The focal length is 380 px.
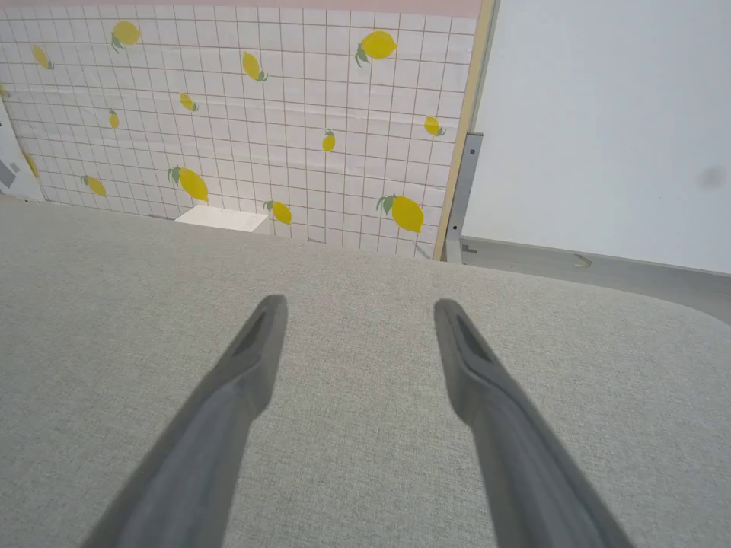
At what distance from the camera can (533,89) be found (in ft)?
2.960

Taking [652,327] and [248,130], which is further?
[248,130]

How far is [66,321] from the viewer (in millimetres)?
300

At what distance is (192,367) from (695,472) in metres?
0.342

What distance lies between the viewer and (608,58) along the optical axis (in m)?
0.843

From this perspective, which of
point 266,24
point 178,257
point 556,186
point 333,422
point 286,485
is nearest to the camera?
point 286,485

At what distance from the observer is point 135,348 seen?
0.920 ft

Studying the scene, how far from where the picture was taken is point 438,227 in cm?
94.0

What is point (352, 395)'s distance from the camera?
10.30 inches

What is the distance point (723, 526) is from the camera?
20.8cm

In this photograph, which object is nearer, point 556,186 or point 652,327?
point 652,327

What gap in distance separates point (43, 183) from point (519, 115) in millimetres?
1415

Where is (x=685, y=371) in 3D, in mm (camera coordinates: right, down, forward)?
(269, 82, 320)

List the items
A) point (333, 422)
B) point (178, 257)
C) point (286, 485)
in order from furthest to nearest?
1. point (178, 257)
2. point (333, 422)
3. point (286, 485)

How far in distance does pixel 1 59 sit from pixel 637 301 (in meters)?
1.492

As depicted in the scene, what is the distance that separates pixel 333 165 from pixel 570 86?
58.7 cm

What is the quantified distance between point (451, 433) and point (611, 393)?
0.138 meters

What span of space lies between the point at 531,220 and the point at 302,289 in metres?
0.901

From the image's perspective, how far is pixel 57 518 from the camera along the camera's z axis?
0.600 ft

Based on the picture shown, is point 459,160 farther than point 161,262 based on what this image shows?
Yes

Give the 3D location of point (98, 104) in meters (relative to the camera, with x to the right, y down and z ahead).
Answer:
(-0.704, -0.448, 0.931)

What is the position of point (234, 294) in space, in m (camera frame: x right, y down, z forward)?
(-0.123, 0.020, 0.347)

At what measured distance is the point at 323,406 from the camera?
0.828 ft
